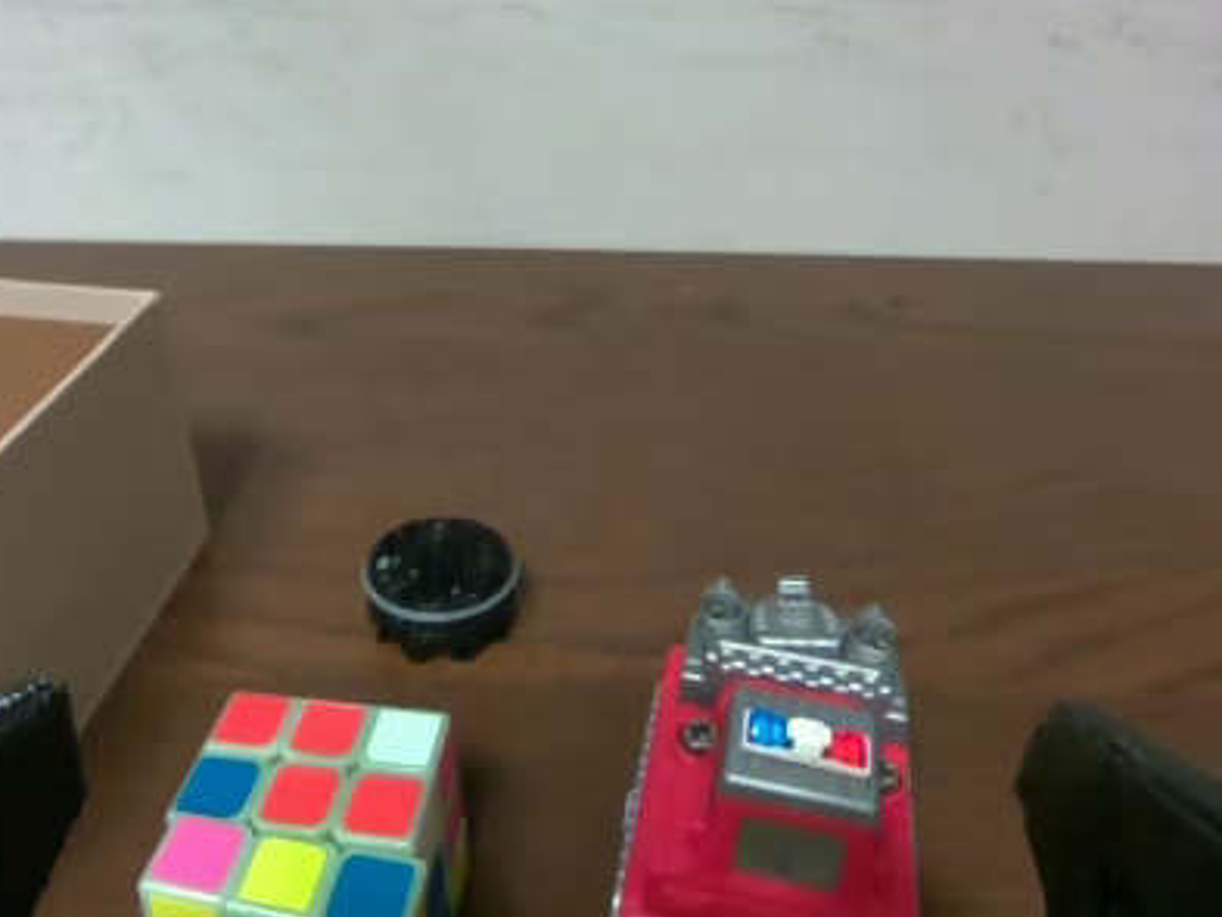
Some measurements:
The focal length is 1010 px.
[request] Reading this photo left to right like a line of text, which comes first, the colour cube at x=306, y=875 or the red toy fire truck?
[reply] the colour cube
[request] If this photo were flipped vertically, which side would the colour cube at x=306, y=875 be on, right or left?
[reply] left
